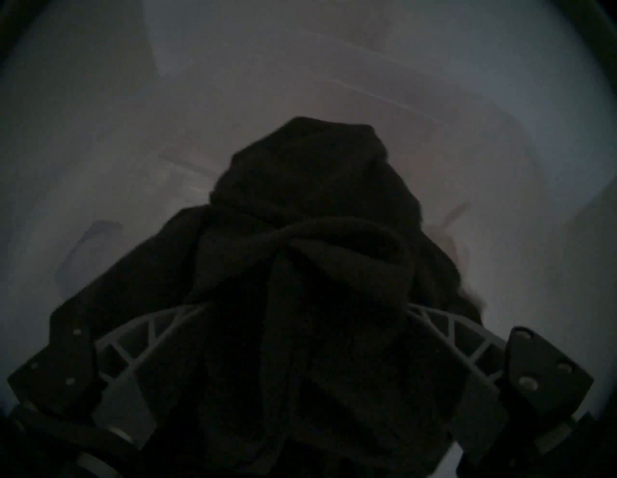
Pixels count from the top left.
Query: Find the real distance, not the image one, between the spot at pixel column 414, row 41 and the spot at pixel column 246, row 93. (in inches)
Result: About 12.8 inches, straight-line.
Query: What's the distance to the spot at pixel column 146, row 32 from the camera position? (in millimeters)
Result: Maybe 384 millimeters.
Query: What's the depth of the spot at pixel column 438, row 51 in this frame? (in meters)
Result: It's roughly 0.276 meters from the lens.
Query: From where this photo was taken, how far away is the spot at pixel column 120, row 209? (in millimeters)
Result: Approximately 338 millimeters.
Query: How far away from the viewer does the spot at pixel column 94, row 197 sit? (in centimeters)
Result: Approximately 34.5 centimeters.
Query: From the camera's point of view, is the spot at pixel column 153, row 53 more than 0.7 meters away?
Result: Nope.
